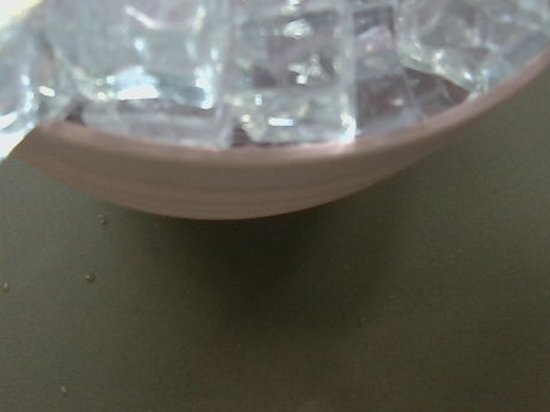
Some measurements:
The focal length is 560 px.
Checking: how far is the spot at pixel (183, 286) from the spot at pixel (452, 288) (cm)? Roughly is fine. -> I'd say 9 cm.
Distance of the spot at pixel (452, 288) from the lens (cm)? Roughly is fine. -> 20 cm from the camera.
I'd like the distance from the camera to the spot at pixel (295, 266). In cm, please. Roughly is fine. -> The camera is 20 cm from the spot at pixel (295, 266).
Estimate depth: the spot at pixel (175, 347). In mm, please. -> The camera is 189 mm from the spot at pixel (175, 347).
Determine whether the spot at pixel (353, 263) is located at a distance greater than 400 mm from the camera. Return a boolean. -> False
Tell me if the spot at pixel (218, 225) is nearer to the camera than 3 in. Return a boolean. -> False
